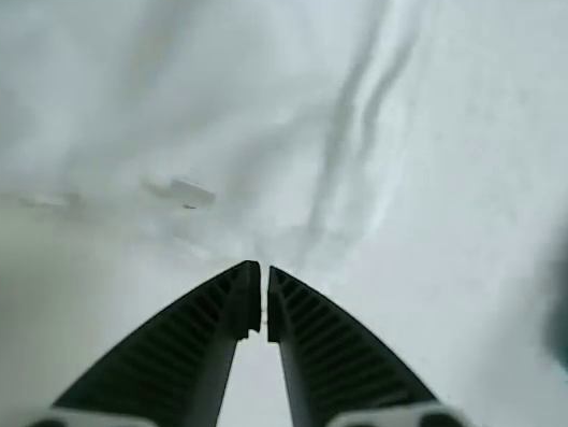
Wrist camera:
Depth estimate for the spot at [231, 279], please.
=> 12.7 centimeters
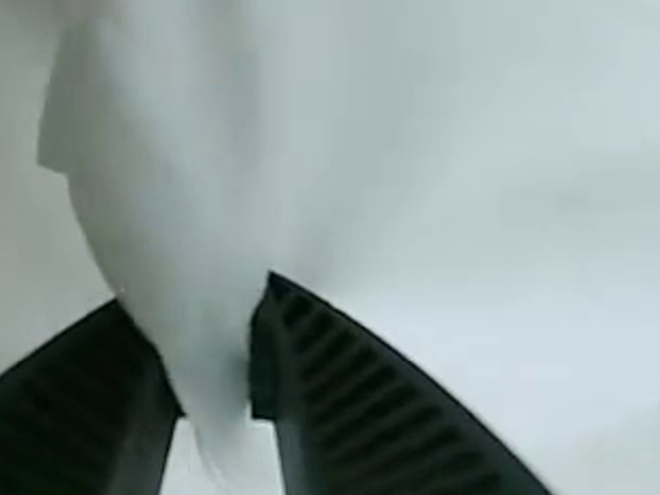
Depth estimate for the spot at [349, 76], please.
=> 14.0 centimeters
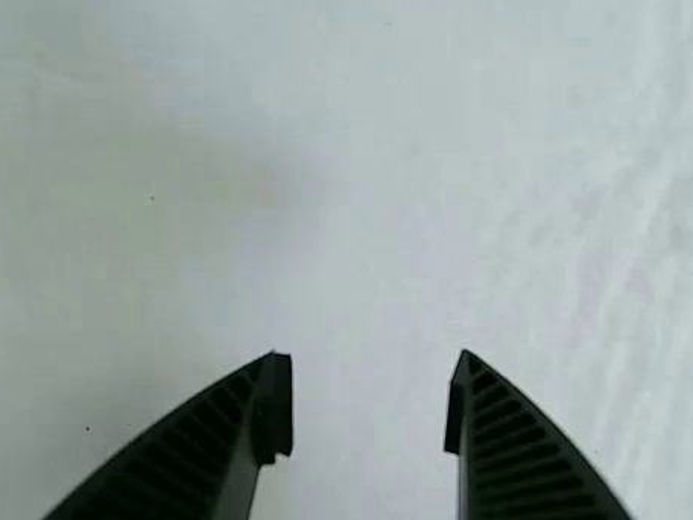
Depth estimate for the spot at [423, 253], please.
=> 20.0 centimeters
